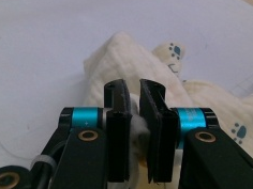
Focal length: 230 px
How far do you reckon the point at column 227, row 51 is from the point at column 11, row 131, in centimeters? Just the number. 27.6
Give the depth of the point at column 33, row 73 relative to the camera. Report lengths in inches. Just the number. 8.1
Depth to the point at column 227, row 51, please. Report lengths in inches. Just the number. 12.3
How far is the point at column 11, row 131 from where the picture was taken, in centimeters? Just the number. 16.5
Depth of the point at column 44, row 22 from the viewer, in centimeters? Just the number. 25.8
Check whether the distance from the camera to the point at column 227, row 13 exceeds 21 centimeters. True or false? True.
